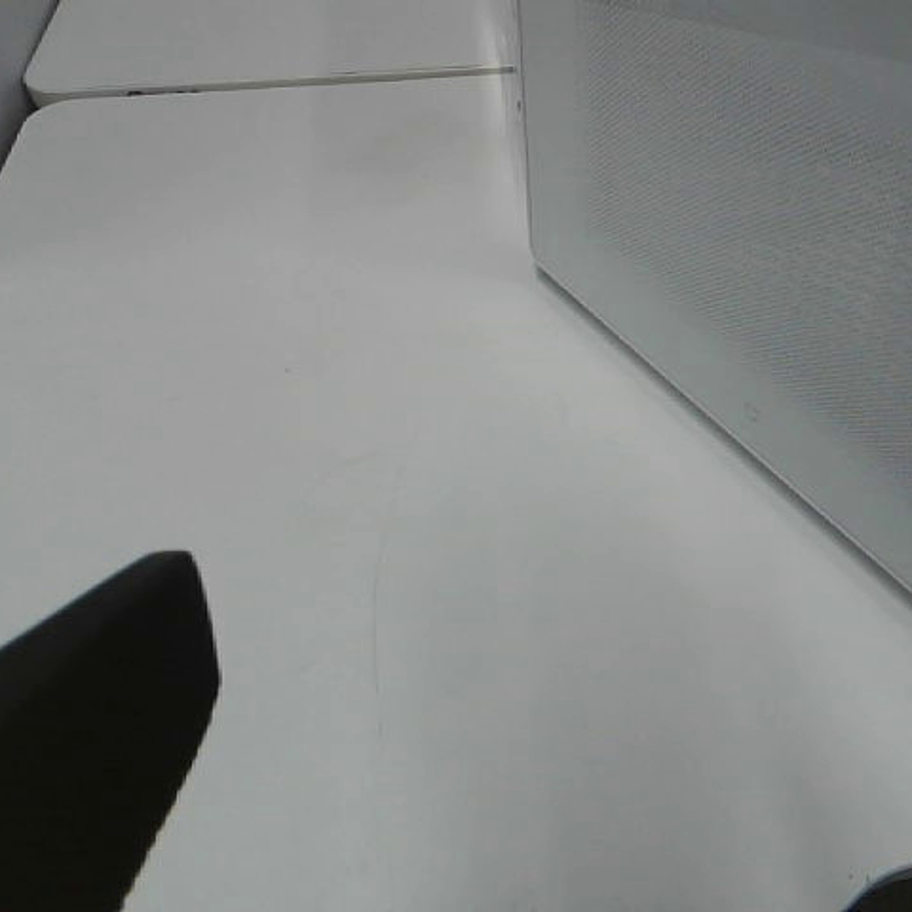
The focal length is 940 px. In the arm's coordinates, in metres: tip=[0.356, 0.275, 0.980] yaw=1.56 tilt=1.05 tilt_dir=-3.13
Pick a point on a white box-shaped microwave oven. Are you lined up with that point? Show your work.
White box-shaped microwave oven: pixel (890, 228)
Where the gripper would land if lowered straight down: below the image
Error right in the image ≈ 0.099 m
Error up in the image ≈ 0.194 m
Image right, in the arm's axes = (cos(yaw), sin(yaw)) = (cos(1.56), sin(1.56)) = (0.011, 1.000)
Image up, in the arm's axes = (-sin(yaw), cos(yaw)) = (-1.000, 0.011)
Move = error right · image right + error up · image up = 0.099 · (0.011, 1.000) + 0.194 · (-1.000, 0.011) = (-0.193, 0.101) m
Goal = tip + move = (0.356, 0.275) + (-0.193, 0.101) = (0.163, 0.376) m
Length of the move = √((-0.193)² + 0.101²) = 0.218 m
Lined up (within 0.02 m)? 0.218 ≥ 0.02, so no
